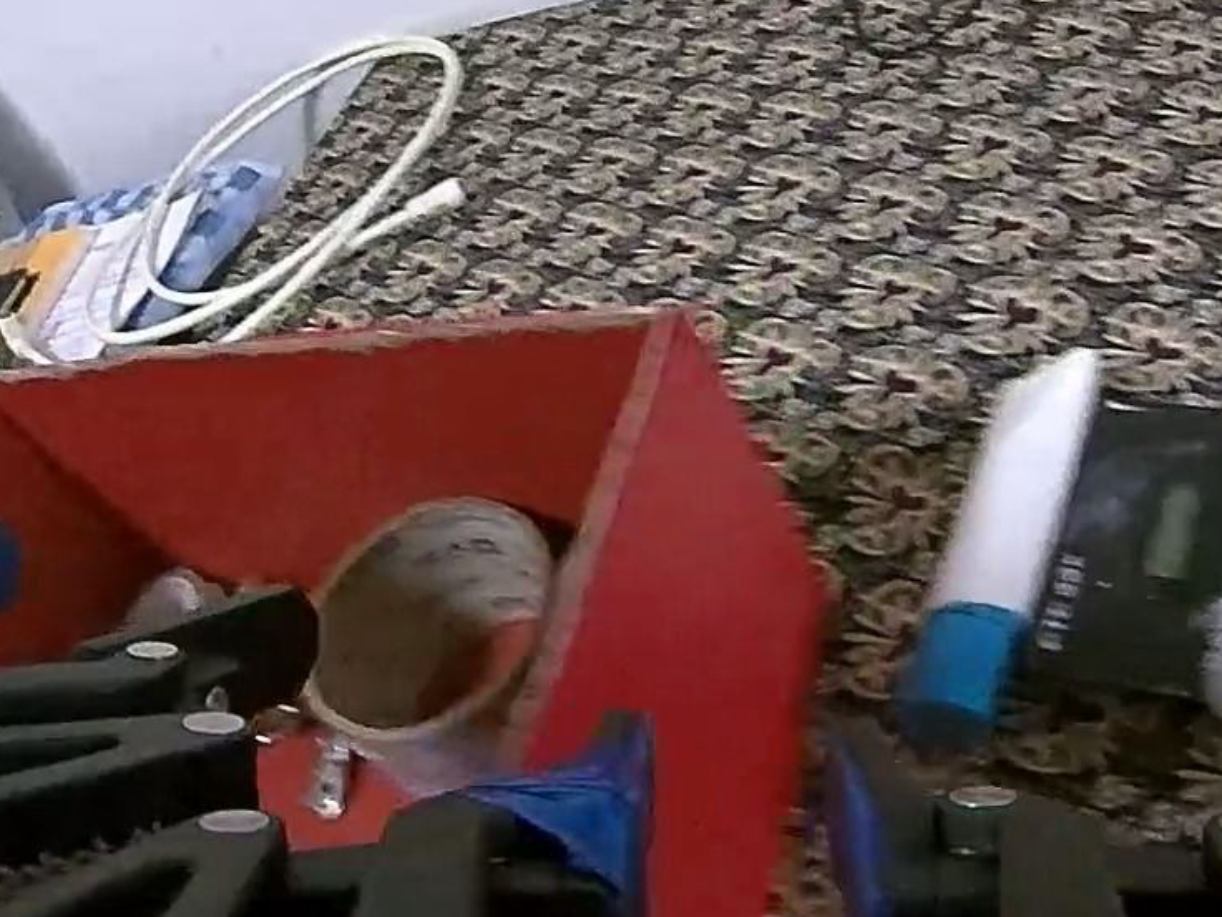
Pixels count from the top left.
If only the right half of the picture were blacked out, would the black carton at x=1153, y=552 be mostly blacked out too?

yes

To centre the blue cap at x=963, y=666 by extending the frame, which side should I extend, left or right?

right

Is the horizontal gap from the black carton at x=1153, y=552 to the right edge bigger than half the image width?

no

